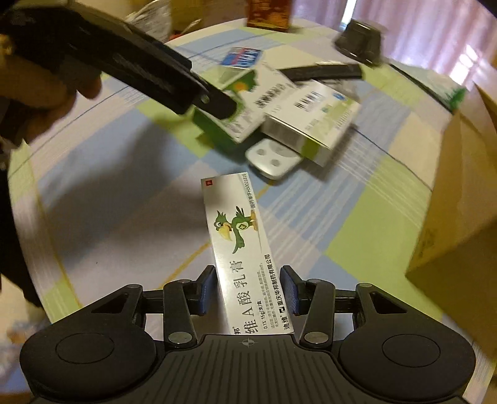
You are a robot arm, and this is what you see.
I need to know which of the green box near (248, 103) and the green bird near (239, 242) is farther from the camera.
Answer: the green box
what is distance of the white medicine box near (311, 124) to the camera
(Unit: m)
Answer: 0.194 metres
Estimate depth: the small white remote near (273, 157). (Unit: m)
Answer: 0.204 metres
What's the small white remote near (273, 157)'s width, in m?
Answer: 0.040 metres
